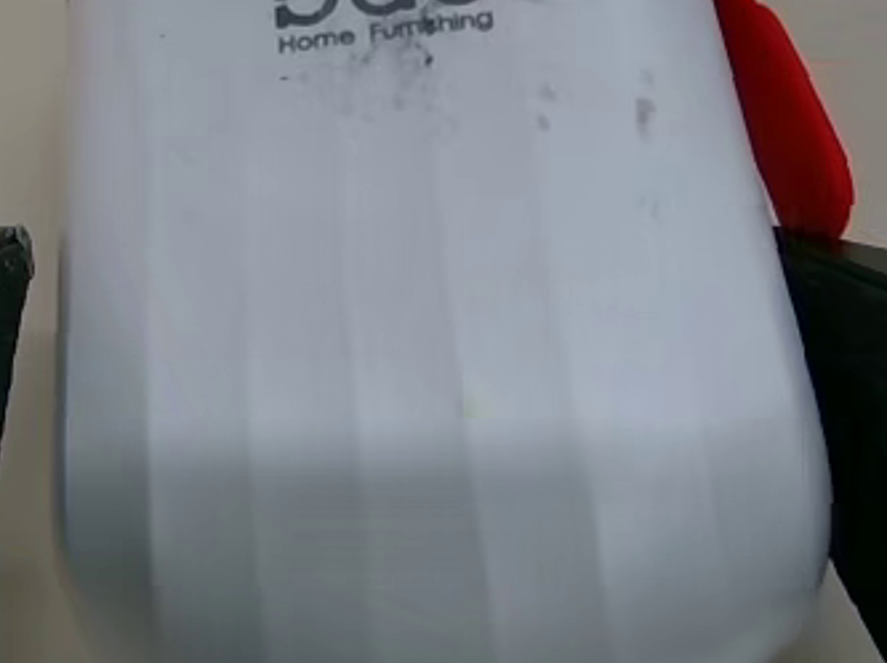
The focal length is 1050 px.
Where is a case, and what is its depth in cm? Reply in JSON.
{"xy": [427, 368], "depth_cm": 7.3}
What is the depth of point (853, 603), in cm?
8.0
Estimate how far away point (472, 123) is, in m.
0.081
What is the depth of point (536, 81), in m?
0.083
